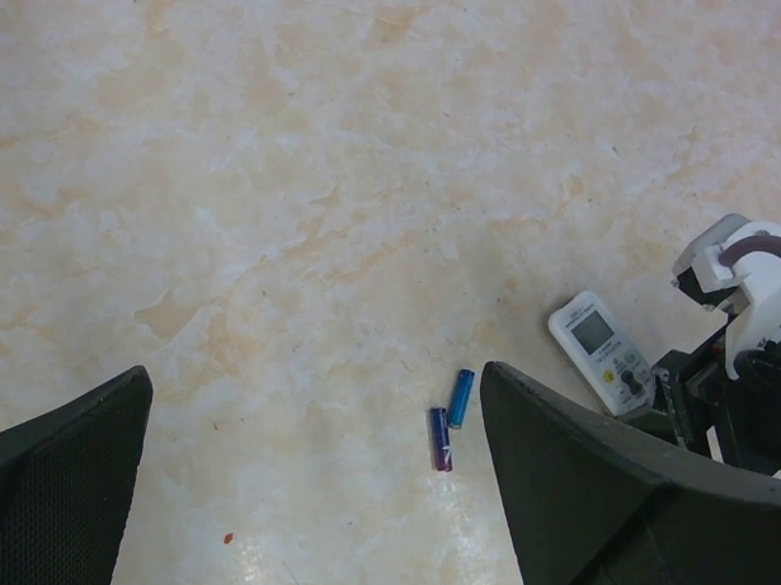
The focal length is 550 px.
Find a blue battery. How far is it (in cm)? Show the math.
Pixel: (461, 394)
Endpoints: (453, 426), (468, 370)
Size in the image = √((468 - 453)² + (426 - 370)²) = 58 px
Real size ≈ 4.2 cm
Depth = focal length × real size / size in the image = 550 × 4.2 / 58 = 39.8 cm
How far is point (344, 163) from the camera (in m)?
0.43
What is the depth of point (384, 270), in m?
0.41
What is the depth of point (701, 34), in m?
0.53
